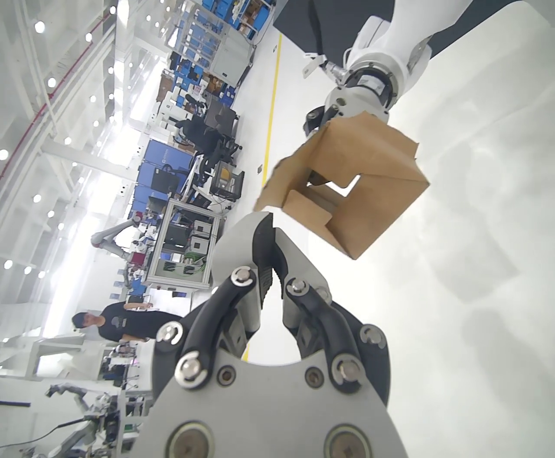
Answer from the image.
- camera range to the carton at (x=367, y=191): 160 mm
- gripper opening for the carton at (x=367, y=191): 93 mm
